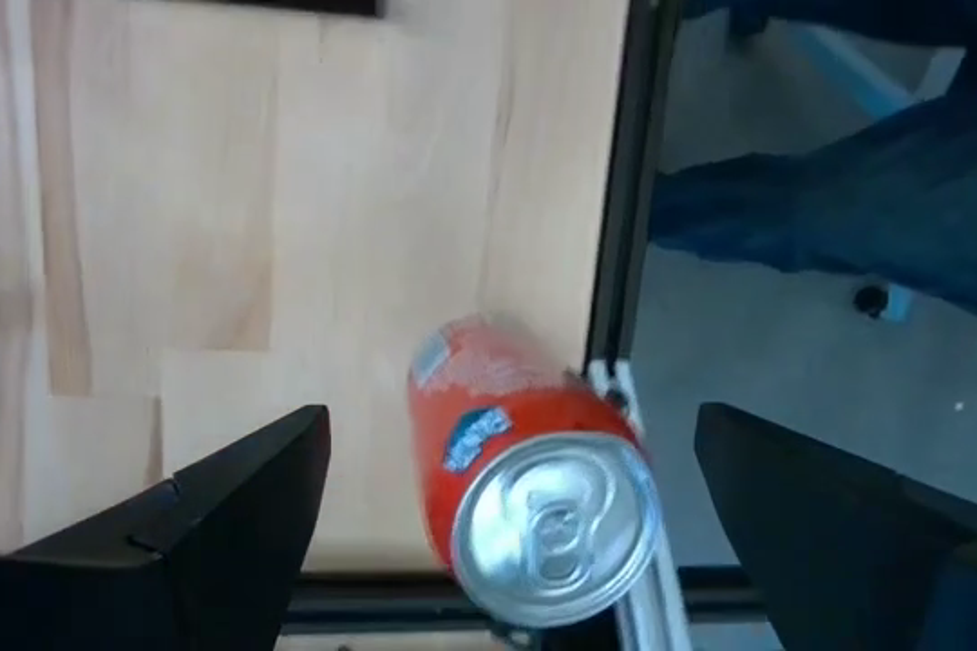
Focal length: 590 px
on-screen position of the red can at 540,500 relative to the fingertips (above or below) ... below
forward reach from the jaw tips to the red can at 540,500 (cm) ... 3
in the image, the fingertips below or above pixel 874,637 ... above
